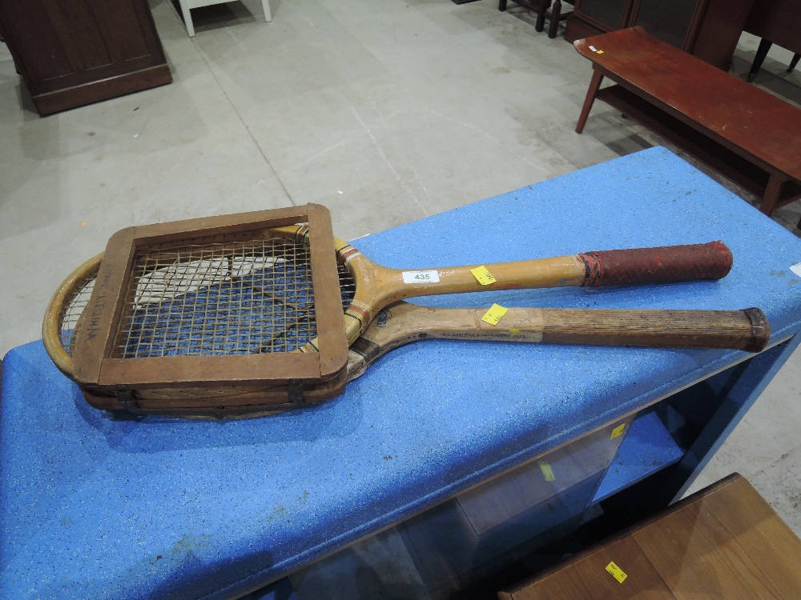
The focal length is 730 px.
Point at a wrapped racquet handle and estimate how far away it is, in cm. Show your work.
Pixel: (566, 270)
Opposite edges: (377, 286), (730, 258)
Apparent size = √((730 − 377)² + (286 − 258)²) = 354 px
Real size ≈ 36.1 cm
Depth = focal length × real size / apparent size = 730 × 36.1 / 354 = 74.4 cm
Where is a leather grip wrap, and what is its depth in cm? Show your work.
Pixel: (657, 264)
Opposite edges: (586, 269), (730, 259)
Apparent size = √((730 − 586)² + (269 − 259)²) = 144 px
Real size ≈ 15.0 cm
Depth = focal length × real size / apparent size = 730 × 15.0 / 144 = 76.0 cm
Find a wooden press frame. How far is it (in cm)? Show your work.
Pixel: (212, 367)
Opposite edges: (78, 334), (337, 293)
Apparent size = √((337 − 78)² + (334 − 293)²) = 262 px
Real size ≈ 23.3 cm
Depth = focal length × real size / apparent size = 730 × 23.3 / 262 = 64.9 cm
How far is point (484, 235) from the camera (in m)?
0.852
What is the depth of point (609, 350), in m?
0.738
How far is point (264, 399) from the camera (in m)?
0.659
